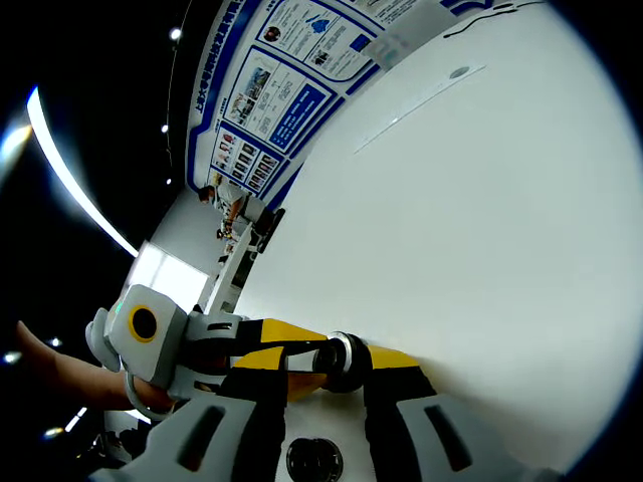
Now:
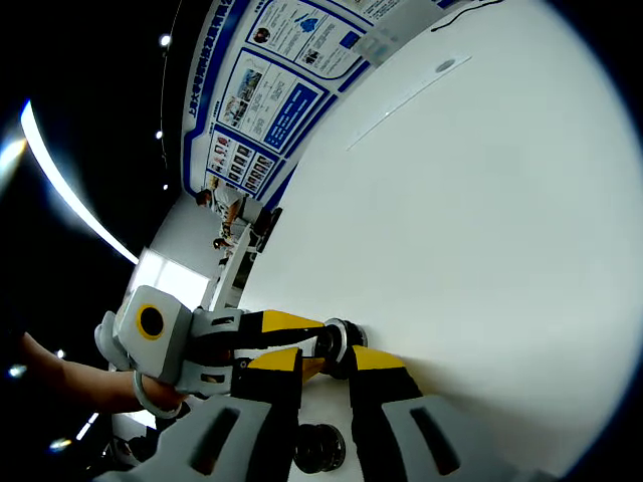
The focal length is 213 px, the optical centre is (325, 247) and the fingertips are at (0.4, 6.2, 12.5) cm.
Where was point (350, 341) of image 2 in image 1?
[356, 356]
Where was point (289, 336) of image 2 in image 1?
[289, 348]
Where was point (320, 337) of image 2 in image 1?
[323, 351]
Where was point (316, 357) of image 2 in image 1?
[318, 373]
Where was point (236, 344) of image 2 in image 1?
[232, 352]
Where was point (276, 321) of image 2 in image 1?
[276, 331]
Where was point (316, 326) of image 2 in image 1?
[319, 339]
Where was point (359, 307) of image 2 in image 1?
[360, 316]
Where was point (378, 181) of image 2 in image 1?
[386, 188]
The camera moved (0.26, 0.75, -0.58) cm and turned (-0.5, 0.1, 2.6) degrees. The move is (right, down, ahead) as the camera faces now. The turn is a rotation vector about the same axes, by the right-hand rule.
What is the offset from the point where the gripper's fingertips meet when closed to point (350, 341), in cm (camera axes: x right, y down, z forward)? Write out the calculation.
Match in image 1: (356, 356)
Lens distortion: too large to triangulate
Estimated depth ≈ 12.2 cm
Right of the camera ≈ 1.6 cm
Down from the camera ≈ 5.8 cm
Offset = (right, down, depth) - fingertips = (1.6, 5.8, 12.2) - (0.4, 6.2, 12.5) = (1.2, -0.4, -0.3) cm
Between the fingers? yes
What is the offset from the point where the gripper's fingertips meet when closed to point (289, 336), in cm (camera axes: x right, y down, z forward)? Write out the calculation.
Match in image 1: (289, 348)
Lens distortion: too large to triangulate
Estimated depth ≈ 14.3 cm
Right of the camera ≈ -2.6 cm
Down from the camera ≈ 6.5 cm
Offset = (right, down, depth) - fingertips = (-2.6, 6.5, 14.3) - (0.4, 6.2, 12.5) = (-3.0, 0.3, 1.8) cm
Between the fingers? no
